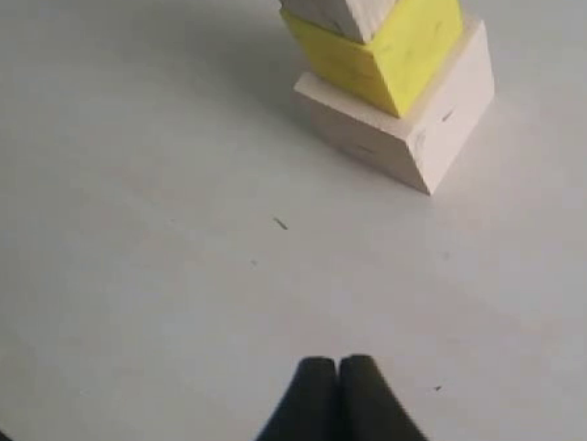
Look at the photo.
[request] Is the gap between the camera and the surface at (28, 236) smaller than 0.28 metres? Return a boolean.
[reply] False
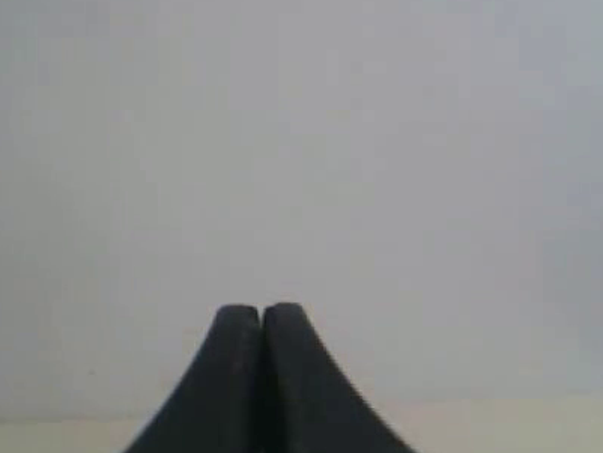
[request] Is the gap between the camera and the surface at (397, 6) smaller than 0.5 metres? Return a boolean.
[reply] False
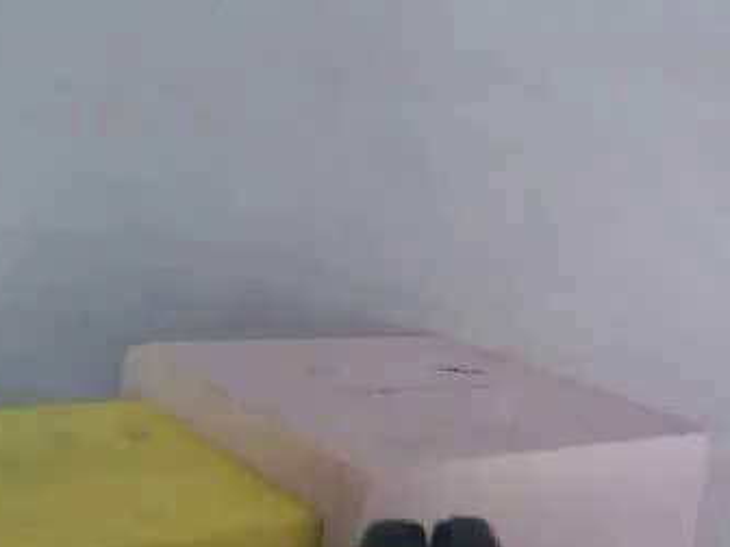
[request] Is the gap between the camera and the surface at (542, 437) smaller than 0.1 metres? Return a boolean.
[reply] False
